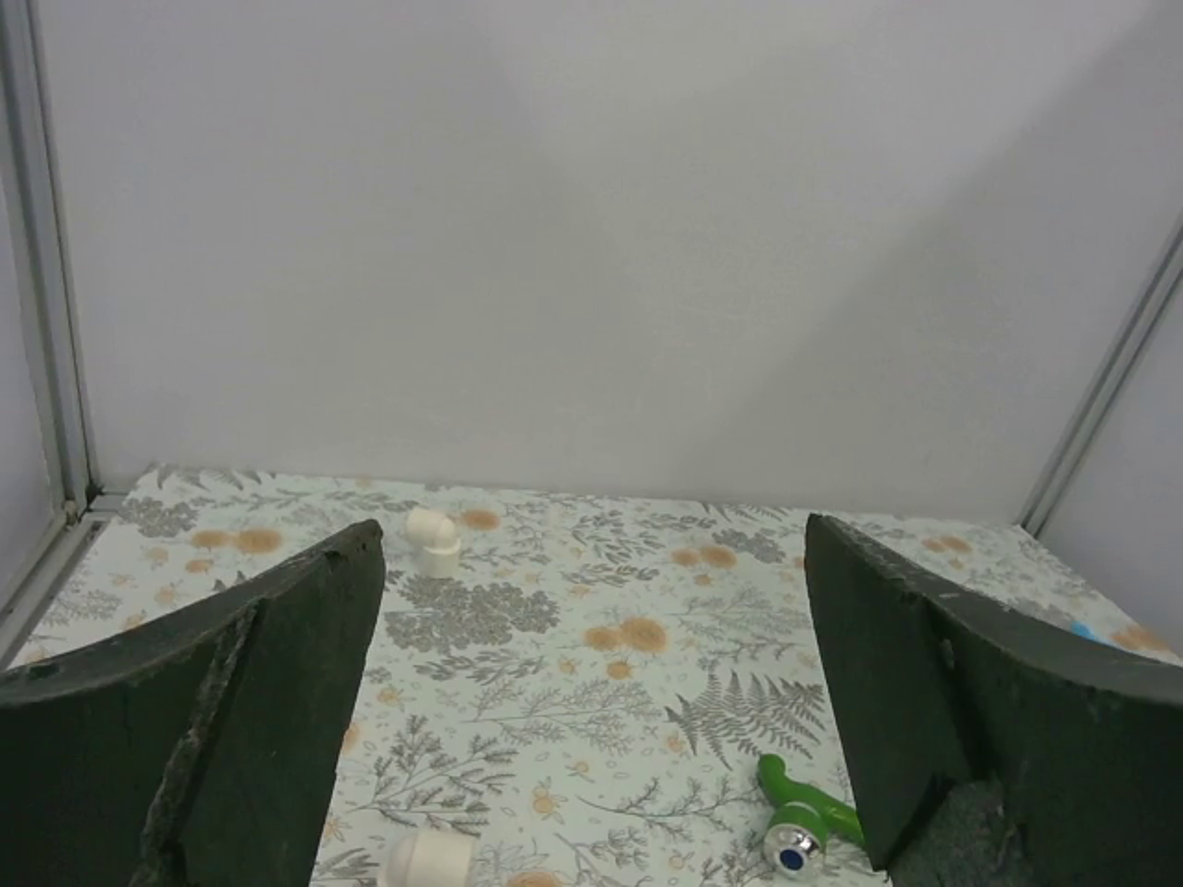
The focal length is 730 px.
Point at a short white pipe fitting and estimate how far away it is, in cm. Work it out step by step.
Pixel: (429, 531)
Edge pixels: (431, 510), (431, 577)
Size in the image = 577 - 510 = 67 px
Physical size ≈ 6.3 cm
Distance = focal length · physical size / size in the image = 730 · 6.3 / 67 = 68.6 cm
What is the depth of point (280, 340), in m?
0.70
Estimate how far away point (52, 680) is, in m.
0.07
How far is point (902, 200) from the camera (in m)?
0.77
